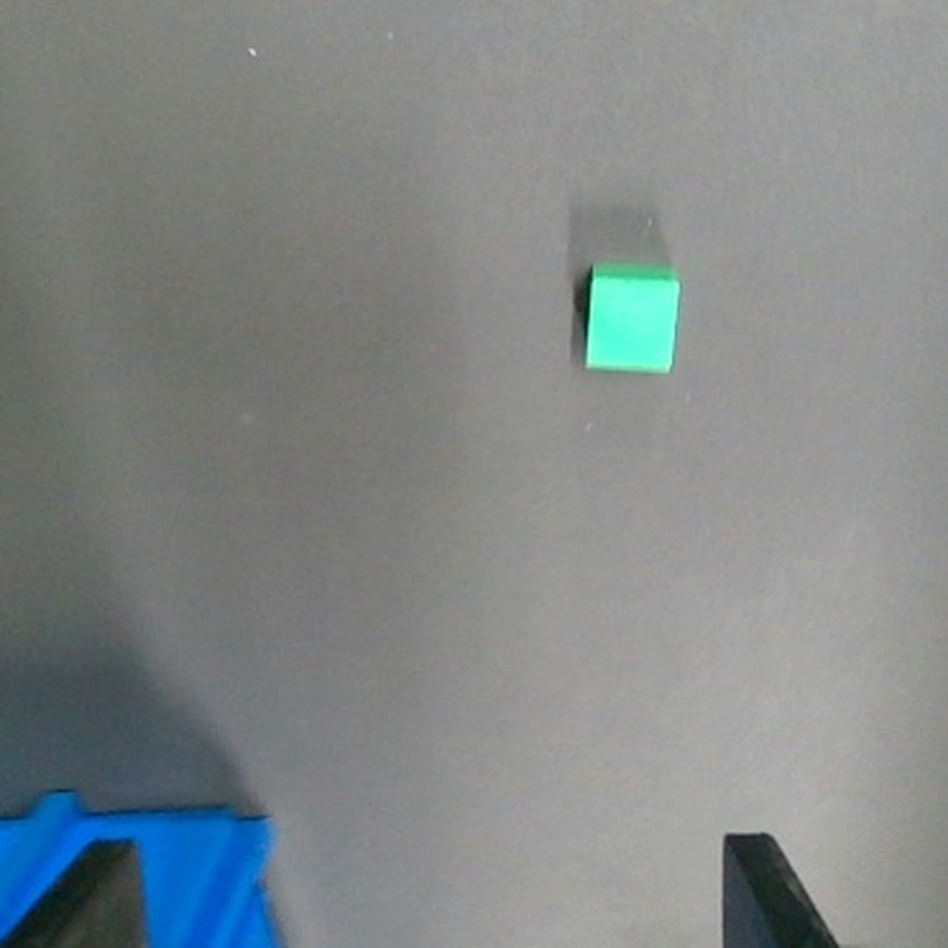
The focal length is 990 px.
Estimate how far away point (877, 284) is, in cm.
42.3
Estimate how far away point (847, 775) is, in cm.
53.4
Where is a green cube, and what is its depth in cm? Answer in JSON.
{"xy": [629, 297], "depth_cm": 41.3}
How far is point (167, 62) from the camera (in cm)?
40.9
